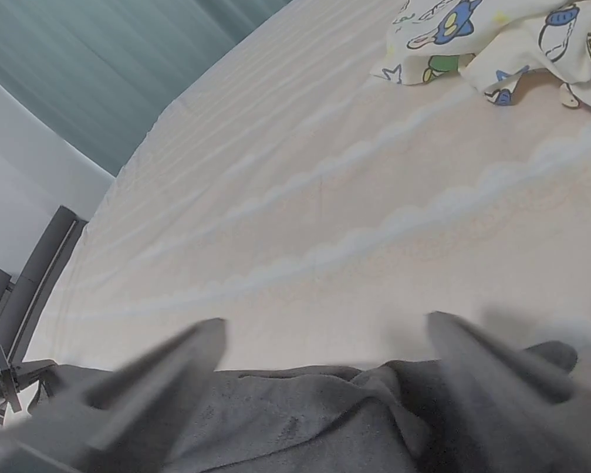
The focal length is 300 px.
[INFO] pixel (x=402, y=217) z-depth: 0.16 metres
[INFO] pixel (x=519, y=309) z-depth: 0.10 metres
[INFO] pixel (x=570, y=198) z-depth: 0.10 metres
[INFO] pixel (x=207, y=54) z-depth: 1.37 metres
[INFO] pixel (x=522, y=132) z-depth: 0.13 metres
